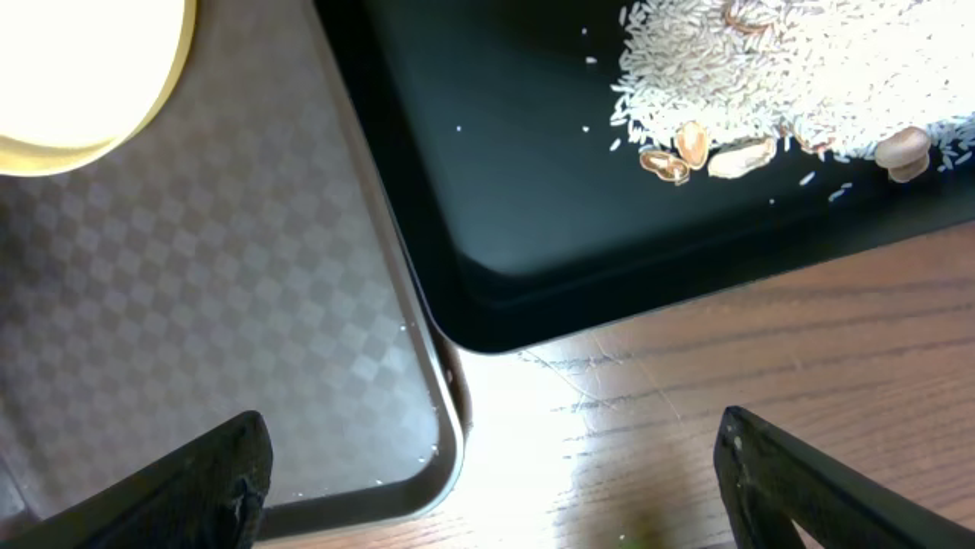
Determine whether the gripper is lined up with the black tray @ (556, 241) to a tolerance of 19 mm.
no
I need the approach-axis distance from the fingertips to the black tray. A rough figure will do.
Estimated 144 mm.
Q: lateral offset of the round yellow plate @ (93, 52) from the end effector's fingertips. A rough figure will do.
187 mm left.
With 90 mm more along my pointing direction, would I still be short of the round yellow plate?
yes
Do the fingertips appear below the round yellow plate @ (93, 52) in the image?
Yes.
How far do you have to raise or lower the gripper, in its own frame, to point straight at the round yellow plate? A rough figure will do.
Target offset 70 mm up.
